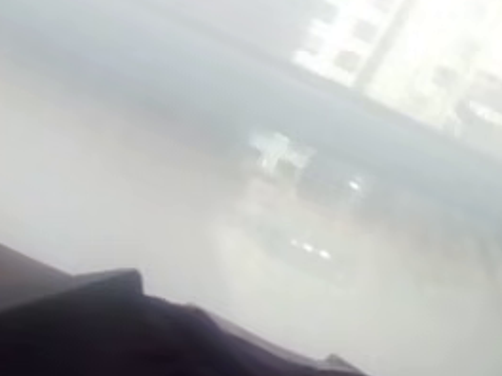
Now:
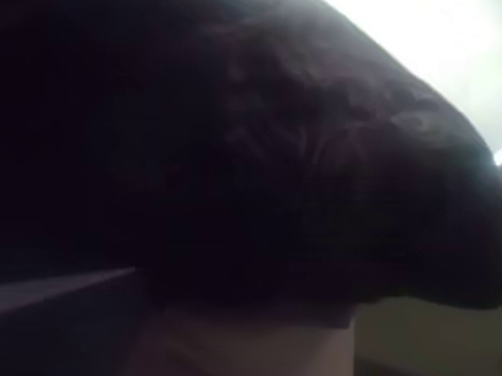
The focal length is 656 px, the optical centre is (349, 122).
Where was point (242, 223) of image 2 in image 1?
out of view
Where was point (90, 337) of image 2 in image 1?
on the gripper
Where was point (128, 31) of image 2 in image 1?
out of view
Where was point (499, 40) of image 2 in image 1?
out of view
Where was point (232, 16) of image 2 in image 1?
out of view
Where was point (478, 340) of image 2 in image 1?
out of view
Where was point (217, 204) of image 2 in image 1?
out of view
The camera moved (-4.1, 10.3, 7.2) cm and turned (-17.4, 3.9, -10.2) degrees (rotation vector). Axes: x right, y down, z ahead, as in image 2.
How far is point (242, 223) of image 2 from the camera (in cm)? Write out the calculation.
In image 1: out of view, so can't triangulate
Estimated depth: about 28.8 cm
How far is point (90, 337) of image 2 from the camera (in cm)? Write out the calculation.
In image 1: it moves with the camera, so can't triangulate
Estimated depth: about 8.6 cm
